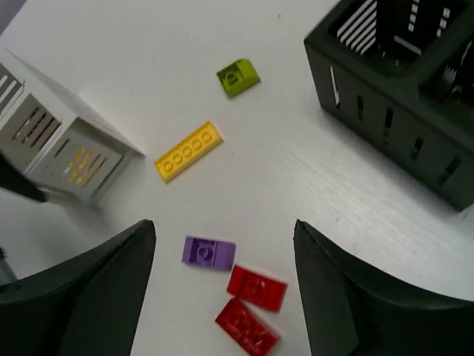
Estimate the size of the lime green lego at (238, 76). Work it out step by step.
Actual size: about 4.6 cm
Opposite edges: (222, 86), (253, 68)
Size in pixels = sqrt((253 - 222)^2 + (86 - 68)^2) = 36 px
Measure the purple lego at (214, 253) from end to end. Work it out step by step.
Actual size: about 6.0 cm
Opposite edges: (183, 249), (233, 257)
Size in pixels = sqrt((233 - 183)^2 + (257 - 249)^2) = 51 px
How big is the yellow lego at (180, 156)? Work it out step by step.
Actual size: about 9.5 cm
Opposite edges: (159, 173), (216, 130)
Size in pixels = sqrt((216 - 159)^2 + (173 - 130)^2) = 71 px
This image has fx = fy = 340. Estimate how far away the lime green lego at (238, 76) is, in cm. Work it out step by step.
Depth = focal length * actual size / size in pixels = 340 * 4.6 / 36 = 43.4 cm
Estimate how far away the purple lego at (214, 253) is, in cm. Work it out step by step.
Depth = focal length * actual size / size in pixels = 340 * 6.0 / 51 = 40.0 cm
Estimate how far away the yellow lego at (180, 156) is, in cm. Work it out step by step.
Depth = focal length * actual size / size in pixels = 340 * 9.5 / 71 = 45.5 cm
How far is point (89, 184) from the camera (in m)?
0.448
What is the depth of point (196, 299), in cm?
40.6
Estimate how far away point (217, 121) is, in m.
0.454
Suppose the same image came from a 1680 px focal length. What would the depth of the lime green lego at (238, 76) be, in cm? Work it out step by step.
Depth = focal length * actual size / size in pixels = 1680 * 4.6 / 36 = 214.7 cm
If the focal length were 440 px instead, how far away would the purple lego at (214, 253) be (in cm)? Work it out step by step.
Depth = focal length * actual size / size in pixels = 440 * 6.0 / 51 = 51.8 cm
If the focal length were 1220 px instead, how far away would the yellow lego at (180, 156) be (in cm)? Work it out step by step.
Depth = focal length * actual size / size in pixels = 1220 * 9.5 / 71 = 163.2 cm
